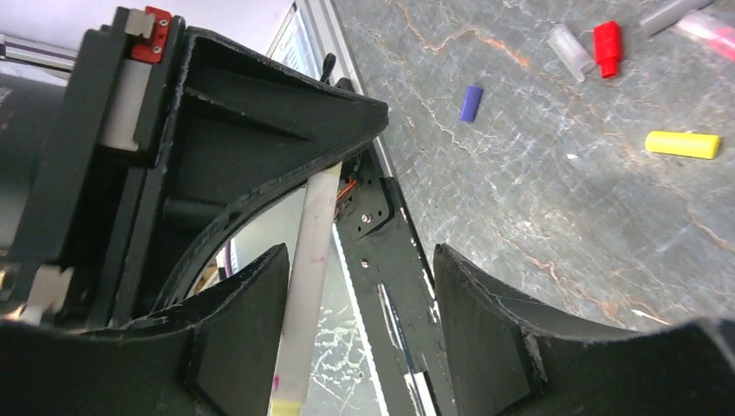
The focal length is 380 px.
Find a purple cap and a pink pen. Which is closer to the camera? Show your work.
Purple cap: pixel (473, 94), depth ≈ 32.4 cm
Pink pen: pixel (700, 26), depth ≈ 20.8 cm
Compare the depths: 20.8 < 32.4
Closer to the camera: pink pen
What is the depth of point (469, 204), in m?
0.33
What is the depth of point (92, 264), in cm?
10.3
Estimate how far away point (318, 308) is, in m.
0.14
